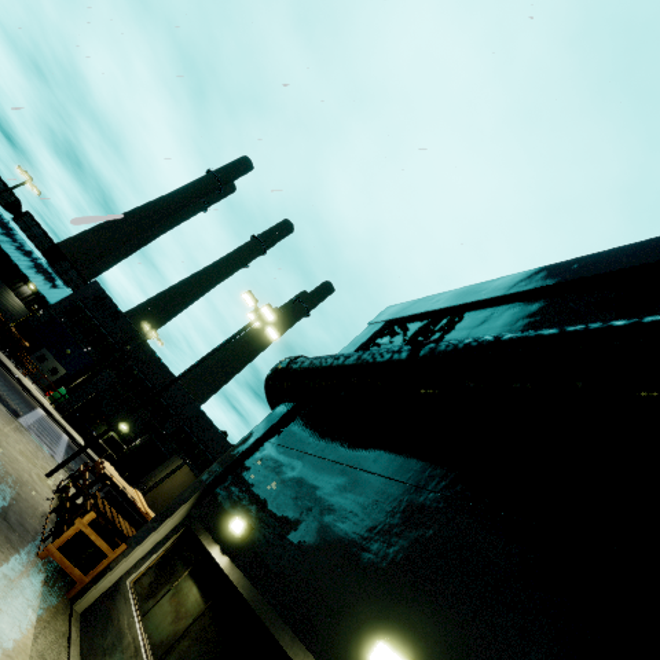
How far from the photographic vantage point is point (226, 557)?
7268 mm

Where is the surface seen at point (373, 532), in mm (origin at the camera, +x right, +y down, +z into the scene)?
(574, 2685, 5632)

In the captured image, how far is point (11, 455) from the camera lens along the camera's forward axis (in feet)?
43.9

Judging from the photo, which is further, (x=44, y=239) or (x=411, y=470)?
(x=44, y=239)

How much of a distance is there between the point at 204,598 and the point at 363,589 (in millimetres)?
3331

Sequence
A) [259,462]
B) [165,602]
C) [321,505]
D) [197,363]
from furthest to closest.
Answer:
1. [197,363]
2. [259,462]
3. [165,602]
4. [321,505]

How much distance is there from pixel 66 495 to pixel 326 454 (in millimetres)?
8809

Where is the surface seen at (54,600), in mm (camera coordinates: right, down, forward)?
(-5282, 5217, 8370)

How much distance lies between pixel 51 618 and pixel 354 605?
6302 millimetres

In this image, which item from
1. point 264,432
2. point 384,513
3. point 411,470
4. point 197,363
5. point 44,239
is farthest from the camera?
point 44,239

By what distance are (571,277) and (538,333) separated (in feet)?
13.2

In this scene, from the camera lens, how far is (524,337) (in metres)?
5.02

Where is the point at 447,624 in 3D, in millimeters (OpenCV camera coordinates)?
(1095, 2753, 3911)

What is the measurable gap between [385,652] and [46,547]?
26.9 ft

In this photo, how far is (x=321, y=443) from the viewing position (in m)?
8.97

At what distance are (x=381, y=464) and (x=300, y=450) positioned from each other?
9.11 feet

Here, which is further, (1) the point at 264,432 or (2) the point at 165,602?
(1) the point at 264,432

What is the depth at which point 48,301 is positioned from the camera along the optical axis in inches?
1762

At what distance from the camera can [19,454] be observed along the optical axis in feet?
47.2

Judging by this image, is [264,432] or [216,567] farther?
[264,432]

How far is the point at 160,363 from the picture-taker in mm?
47886

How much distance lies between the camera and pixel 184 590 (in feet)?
24.2

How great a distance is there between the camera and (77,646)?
295 inches
